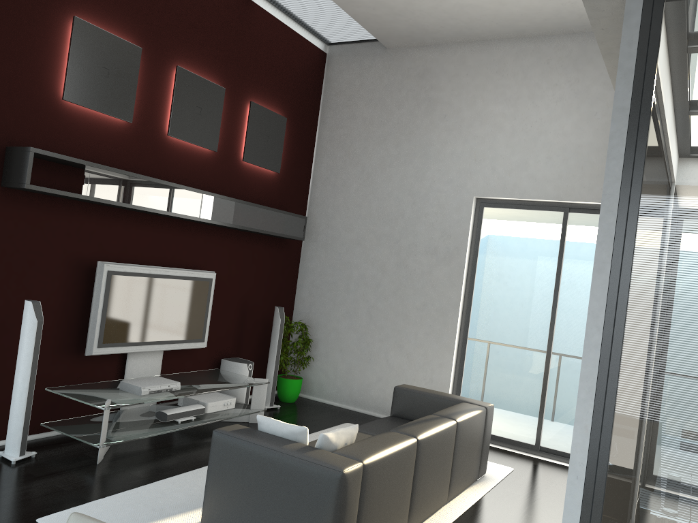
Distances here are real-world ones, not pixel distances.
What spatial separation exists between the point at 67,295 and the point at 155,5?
2735 millimetres

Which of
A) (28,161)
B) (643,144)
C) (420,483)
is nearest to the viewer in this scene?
(643,144)

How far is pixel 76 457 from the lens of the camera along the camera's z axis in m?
4.62

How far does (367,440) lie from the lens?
3.70 metres

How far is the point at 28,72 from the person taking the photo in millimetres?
4590

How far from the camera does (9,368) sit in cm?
470

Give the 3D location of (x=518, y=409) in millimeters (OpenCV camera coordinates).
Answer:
(1827, 1599, 6520)

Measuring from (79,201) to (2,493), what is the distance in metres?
2.33

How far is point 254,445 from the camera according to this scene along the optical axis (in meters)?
3.40

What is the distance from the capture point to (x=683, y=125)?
1803mm

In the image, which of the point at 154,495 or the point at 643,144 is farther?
the point at 154,495

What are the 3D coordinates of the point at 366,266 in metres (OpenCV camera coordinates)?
(0.21, 0.06, 7.46)

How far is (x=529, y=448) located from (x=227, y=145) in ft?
15.1

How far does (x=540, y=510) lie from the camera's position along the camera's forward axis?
4.77 m

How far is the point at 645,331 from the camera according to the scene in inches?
71.4

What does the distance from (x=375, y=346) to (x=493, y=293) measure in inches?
61.2

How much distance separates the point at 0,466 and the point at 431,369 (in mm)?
4331

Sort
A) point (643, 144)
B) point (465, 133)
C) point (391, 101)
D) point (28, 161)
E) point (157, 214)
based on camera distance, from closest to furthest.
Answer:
point (643, 144)
point (28, 161)
point (157, 214)
point (465, 133)
point (391, 101)

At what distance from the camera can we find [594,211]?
248 inches

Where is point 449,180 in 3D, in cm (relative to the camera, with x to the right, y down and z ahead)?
(117, -94, 701)

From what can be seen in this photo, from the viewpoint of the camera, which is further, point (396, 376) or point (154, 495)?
point (396, 376)

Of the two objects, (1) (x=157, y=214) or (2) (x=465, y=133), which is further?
(2) (x=465, y=133)

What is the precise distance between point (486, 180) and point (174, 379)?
395 centimetres
